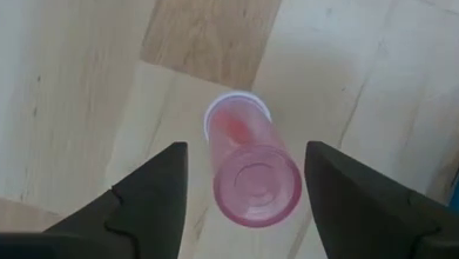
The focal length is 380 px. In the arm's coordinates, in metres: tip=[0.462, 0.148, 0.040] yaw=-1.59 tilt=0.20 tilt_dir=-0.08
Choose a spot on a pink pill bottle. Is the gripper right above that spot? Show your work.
Pink pill bottle: pixel (252, 176)
Where the gripper would land: (249, 156)
Offset right in the picture ≈ -0.001 m
Offset up in the picture ≈ 0.001 m
Picture right, in the arm's axes = (cos(yaw), sin(yaw)) = (cos(-1.59), sin(-1.59)) = (-0.019, -1.000)
Picture up, in the arm's axes = (-sin(yaw), cos(yaw)) = (1.000, -0.019)
Move = offset right × picture right + offset up × picture up = -0.001 × (-0.019, -1.000) + 0.001 × (1.000, -0.019) = (0.001, 0.001) m
Target = tip + move = (0.462, 0.148) + (0.001, 0.001) = (0.463, 0.149) m
Length of the move = √(0.001² + 0.001²) = 0.001 m
Lined up (within 0.02 m)? 0.001 < 0.02, so yes
